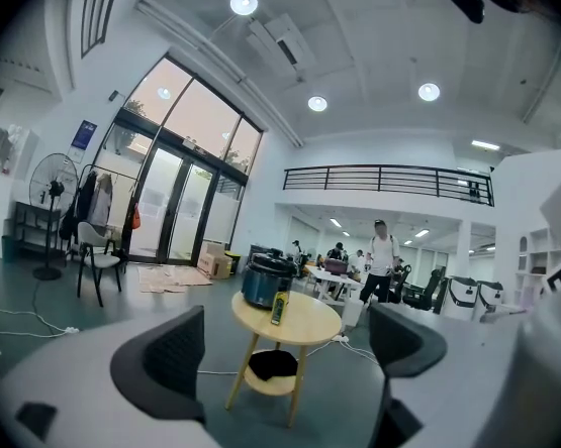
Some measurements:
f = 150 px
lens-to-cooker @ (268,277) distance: 2.2 ft
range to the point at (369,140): 12.9 ft
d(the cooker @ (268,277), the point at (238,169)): 13.5 ft
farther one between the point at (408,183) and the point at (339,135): the point at (339,135)
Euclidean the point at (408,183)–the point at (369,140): 5.9 ft
